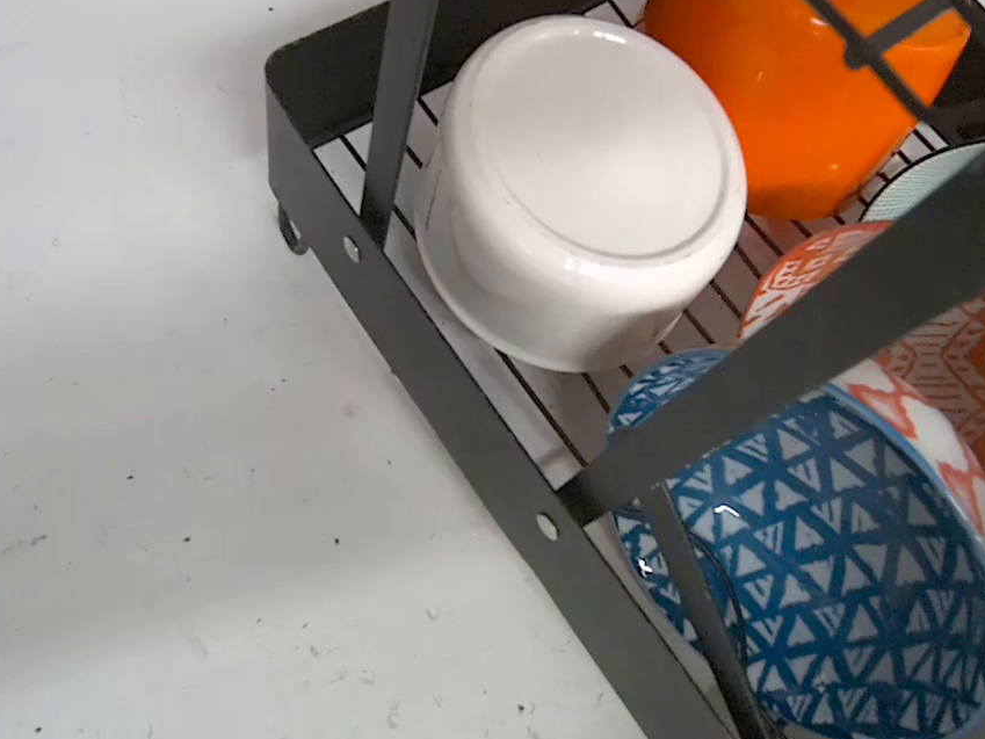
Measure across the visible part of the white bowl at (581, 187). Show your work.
True size: about 9.6 cm
Edge pixels: (451, 84), (692, 299)
Size in the image = sqrt((692 - 451)^2 + (299 - 84)^2) = 323 px
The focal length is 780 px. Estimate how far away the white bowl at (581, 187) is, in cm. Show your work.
Distance = focal length * true size / size in the image = 780 * 9.6 / 323 = 23.2 cm
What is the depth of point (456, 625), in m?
0.255
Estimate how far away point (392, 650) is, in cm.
24.8
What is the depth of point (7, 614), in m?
0.228
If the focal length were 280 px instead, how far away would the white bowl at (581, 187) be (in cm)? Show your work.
Distance = focal length * true size / size in the image = 280 * 9.6 / 323 = 8.3 cm
